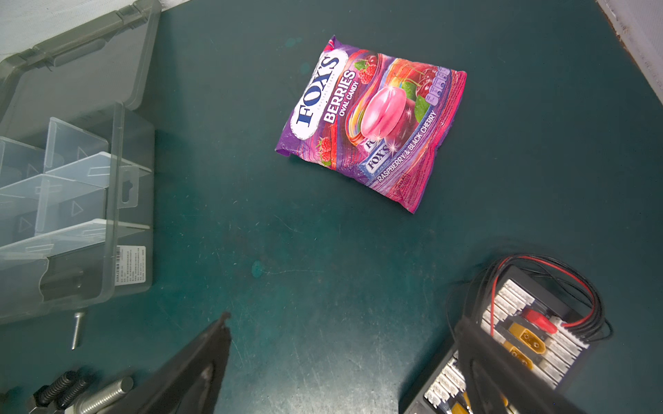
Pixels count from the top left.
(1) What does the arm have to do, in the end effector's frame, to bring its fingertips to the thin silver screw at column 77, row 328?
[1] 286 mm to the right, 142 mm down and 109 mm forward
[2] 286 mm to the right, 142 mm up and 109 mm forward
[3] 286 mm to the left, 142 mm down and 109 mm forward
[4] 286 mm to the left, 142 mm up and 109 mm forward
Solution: 3
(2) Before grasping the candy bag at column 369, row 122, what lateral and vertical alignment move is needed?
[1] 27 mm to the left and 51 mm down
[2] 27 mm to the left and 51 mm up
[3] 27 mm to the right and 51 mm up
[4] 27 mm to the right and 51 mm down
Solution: 3
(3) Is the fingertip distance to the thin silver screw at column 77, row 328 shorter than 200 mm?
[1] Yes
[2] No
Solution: 2
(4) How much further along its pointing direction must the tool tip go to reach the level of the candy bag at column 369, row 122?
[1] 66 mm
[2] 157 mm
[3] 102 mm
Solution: 2
